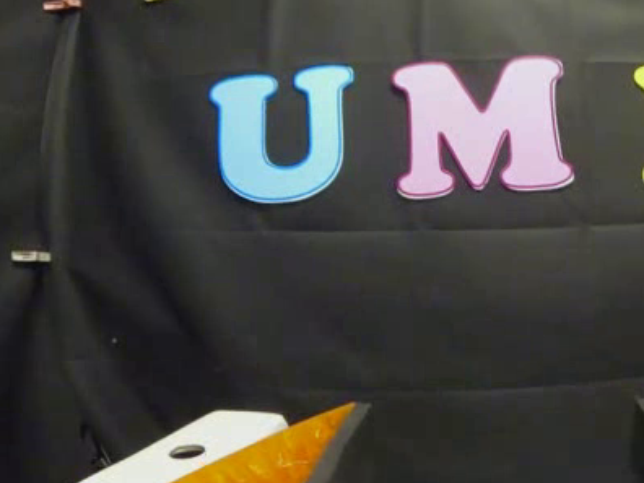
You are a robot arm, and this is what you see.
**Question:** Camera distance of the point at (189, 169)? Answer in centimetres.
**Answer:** 121.1 cm

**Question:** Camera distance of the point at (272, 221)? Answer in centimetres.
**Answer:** 114.2 cm

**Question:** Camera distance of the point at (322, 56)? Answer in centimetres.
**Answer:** 116.4 cm

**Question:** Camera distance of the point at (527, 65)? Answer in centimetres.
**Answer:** 103.3 cm

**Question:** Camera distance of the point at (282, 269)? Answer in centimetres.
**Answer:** 113.4 cm

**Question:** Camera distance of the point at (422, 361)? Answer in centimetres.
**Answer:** 105.6 cm

